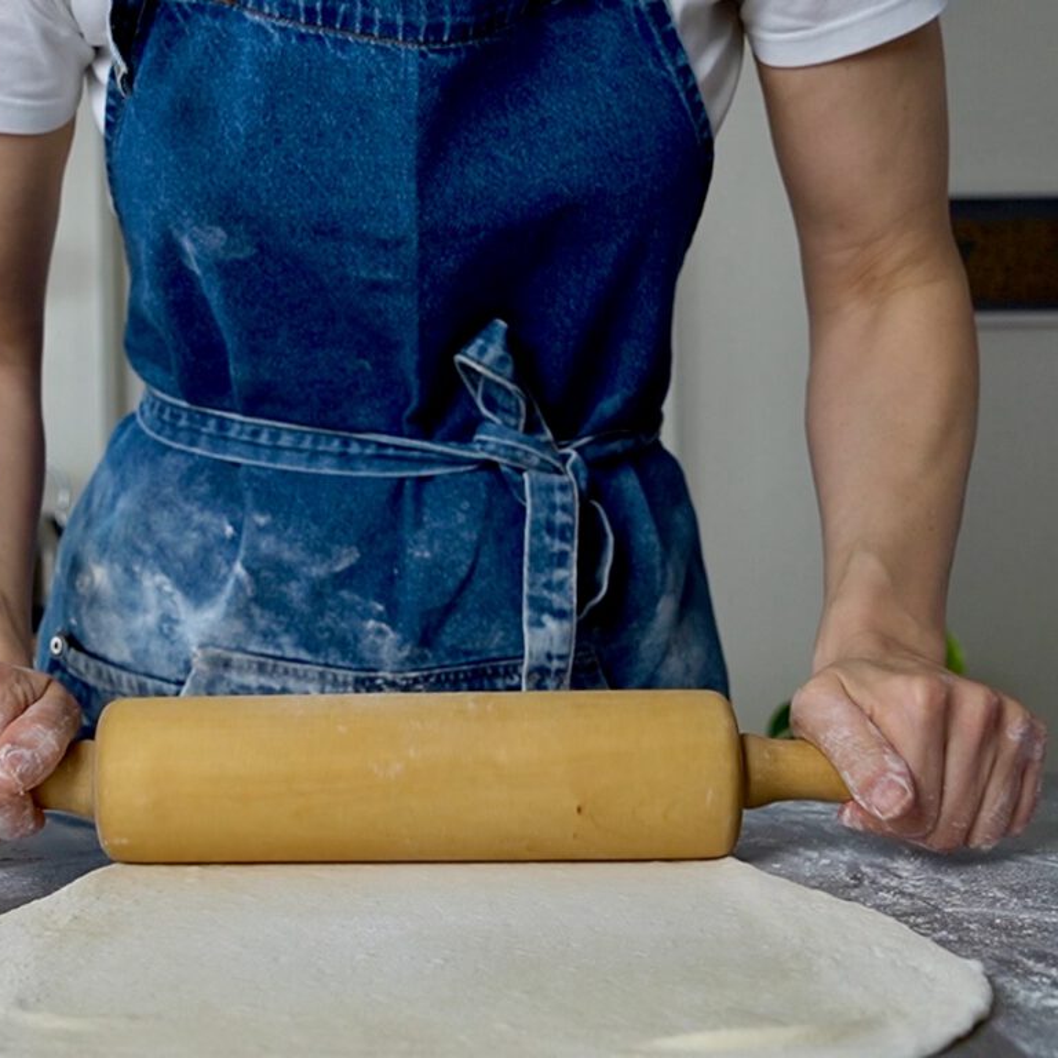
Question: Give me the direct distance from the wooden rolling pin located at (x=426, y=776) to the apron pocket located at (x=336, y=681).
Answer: 15.1 cm

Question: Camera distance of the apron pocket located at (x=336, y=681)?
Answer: 120.3 cm

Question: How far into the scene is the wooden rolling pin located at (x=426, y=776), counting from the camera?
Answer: 105.9 cm

